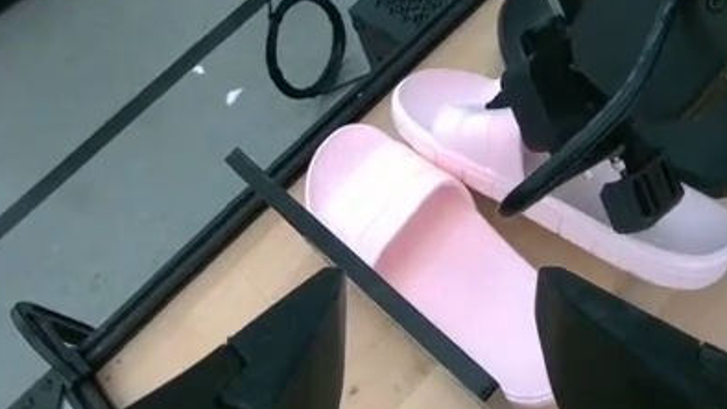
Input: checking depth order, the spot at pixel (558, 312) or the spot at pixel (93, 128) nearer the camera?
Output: The spot at pixel (558, 312)
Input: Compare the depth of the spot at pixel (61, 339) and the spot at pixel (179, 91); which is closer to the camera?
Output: The spot at pixel (61, 339)
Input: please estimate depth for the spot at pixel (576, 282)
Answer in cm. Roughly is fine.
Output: 10 centimetres
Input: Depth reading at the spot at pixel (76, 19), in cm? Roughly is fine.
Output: 207 centimetres
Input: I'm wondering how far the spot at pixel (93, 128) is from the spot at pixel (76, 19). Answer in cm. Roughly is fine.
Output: 50 centimetres
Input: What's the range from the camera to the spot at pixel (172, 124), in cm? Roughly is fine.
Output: 175 centimetres
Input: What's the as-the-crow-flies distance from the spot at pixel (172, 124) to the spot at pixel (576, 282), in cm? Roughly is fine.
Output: 177 centimetres
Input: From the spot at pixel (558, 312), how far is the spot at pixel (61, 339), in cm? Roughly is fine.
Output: 52 centimetres
